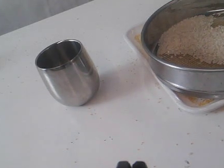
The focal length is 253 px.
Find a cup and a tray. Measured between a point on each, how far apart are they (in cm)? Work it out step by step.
Cup: pixel (66, 72), depth ≈ 32.0 cm
Tray: pixel (190, 102), depth ≈ 31.9 cm
Gap in the image plane ≈ 16.1 cm
Depth gap = 32.0 − 31.9 = 0.1 cm
Distance = √(gap in the image plane² + depth gap²) = √(16.1² + 0.1²) = 16.1 cm
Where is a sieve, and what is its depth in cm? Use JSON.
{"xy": [211, 78], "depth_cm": 26.7}
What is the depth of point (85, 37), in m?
0.518
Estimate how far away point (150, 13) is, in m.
0.511
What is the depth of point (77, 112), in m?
0.363
